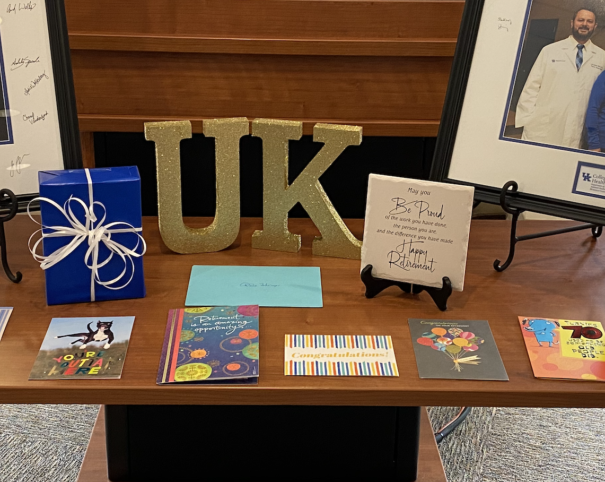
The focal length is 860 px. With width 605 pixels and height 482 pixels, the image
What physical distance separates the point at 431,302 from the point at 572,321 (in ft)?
0.63

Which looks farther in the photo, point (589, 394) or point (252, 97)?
point (252, 97)

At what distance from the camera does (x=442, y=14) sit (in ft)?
4.82

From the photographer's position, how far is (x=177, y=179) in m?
1.32

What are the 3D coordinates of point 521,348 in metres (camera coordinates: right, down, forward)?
(0.28, 0.14, 1.14)

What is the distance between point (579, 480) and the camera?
2.01 meters

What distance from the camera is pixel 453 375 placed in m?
1.07

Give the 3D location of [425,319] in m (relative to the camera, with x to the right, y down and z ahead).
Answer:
(0.17, 0.11, 1.19)

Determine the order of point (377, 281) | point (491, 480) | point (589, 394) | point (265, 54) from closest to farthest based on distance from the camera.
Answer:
point (589, 394), point (377, 281), point (265, 54), point (491, 480)

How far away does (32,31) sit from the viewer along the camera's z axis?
123 cm

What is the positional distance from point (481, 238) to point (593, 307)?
0.87 feet

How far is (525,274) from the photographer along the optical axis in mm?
1343

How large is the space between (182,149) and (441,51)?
0.52 m

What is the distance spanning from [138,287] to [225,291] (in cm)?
13

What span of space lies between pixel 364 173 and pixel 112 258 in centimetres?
68

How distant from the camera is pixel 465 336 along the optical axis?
115cm

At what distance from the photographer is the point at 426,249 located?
1208mm

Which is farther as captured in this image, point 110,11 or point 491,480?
point 491,480

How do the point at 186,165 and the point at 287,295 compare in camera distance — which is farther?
the point at 186,165

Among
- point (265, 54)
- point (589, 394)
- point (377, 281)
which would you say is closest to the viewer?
point (589, 394)

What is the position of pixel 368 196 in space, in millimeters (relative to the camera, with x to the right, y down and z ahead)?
(92, -63, 1216)

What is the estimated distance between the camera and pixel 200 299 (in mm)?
1213

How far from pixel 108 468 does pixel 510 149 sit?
0.96 meters
